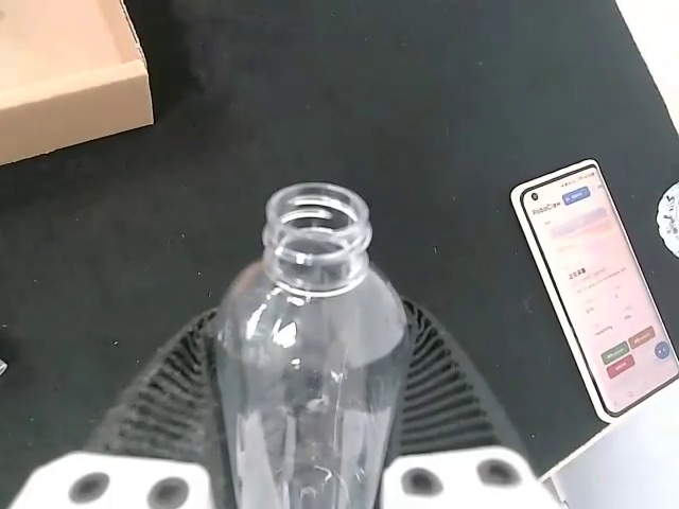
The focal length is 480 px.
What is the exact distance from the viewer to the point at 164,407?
0.09 meters

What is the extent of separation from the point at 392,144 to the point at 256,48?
96mm

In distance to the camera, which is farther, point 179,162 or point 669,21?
point 669,21

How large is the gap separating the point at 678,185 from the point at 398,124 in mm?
213

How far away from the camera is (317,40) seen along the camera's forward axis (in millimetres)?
287

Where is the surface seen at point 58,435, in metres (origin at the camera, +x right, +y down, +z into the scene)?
(-0.126, 0.085, 0.221)

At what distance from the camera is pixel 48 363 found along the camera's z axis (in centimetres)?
22.4

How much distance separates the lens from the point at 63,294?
23.1 centimetres

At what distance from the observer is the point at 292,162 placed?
0.27 metres

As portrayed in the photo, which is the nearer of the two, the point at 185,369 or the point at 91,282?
the point at 185,369

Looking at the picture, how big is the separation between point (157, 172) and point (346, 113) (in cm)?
11.2

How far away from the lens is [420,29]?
30.7 centimetres

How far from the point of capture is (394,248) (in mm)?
279

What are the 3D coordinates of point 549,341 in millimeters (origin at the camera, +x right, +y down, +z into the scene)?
(131, 56, 294)

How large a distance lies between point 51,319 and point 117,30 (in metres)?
0.14

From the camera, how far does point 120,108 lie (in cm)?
23.0

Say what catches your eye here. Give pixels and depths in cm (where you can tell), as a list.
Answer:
- box (65, 89): 20.2 cm
- clear open-necked bottle (319, 287)
- phone (593, 280): 30.8 cm

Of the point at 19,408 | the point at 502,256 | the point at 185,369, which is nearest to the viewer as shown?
the point at 185,369
